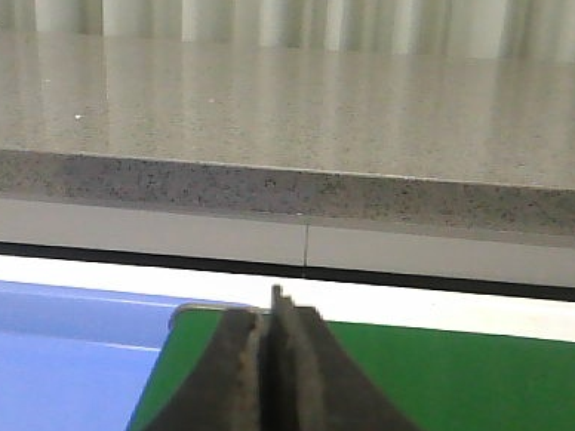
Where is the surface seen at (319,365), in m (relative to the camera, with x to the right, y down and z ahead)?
(0.004, 0.019, 0.093)

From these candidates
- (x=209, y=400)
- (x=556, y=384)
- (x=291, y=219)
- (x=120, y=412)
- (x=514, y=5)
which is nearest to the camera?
(x=209, y=400)

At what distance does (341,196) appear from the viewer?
1.903 feet

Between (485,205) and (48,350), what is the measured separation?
34.0 centimetres

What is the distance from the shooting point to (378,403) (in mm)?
83

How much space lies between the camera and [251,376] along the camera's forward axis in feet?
0.308

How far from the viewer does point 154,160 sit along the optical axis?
579 millimetres

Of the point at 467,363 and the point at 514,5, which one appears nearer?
the point at 467,363

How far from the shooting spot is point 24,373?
1.516 ft

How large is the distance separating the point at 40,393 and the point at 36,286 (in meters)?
0.090

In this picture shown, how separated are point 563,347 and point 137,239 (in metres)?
0.353

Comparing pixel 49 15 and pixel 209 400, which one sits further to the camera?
pixel 49 15

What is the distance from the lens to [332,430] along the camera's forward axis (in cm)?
7.7

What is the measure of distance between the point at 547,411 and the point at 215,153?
1.116ft

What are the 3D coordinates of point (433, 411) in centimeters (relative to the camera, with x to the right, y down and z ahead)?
(6.8, 9.1, 34.7)

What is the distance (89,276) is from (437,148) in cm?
31.9

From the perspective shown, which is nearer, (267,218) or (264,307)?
(264,307)

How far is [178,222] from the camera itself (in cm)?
60.6

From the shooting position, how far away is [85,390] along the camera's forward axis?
45.2 cm

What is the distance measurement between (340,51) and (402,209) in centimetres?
55.6

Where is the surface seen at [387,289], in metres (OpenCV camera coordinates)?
(0.081, 0.060, 0.596)

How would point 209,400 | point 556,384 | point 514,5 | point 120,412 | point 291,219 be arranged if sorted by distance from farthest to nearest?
1. point 514,5
2. point 291,219
3. point 120,412
4. point 556,384
5. point 209,400

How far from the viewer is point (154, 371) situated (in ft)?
1.188
